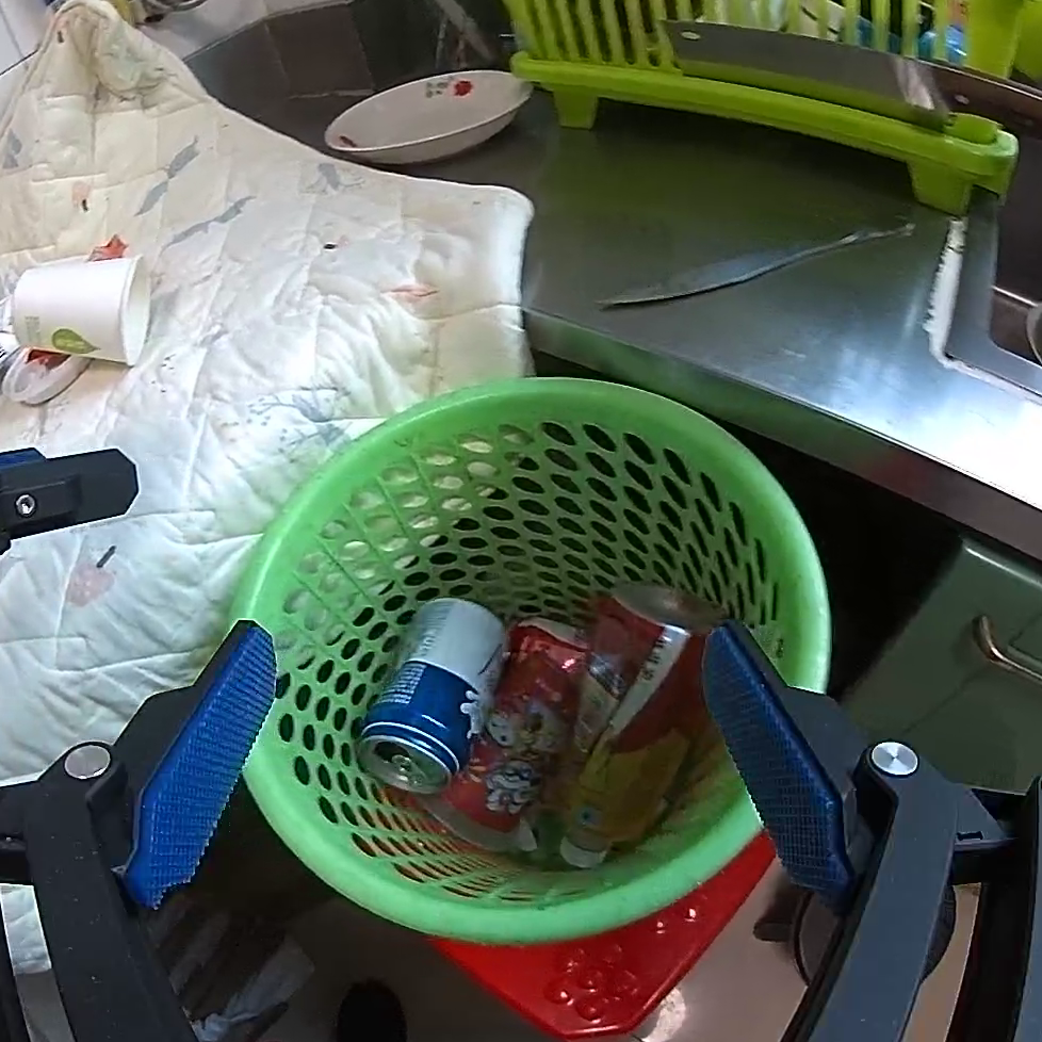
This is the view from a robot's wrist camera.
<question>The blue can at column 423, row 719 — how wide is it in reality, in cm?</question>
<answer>5.6</answer>
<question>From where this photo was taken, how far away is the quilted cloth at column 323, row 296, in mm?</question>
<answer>378</answer>
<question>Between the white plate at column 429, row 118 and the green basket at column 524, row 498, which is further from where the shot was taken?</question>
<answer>white plate</answer>
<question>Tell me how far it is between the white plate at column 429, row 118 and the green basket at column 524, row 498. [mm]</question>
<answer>379</answer>
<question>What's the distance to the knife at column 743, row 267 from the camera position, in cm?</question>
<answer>33.5</answer>
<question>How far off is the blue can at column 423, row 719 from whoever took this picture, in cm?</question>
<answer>33.3</answer>
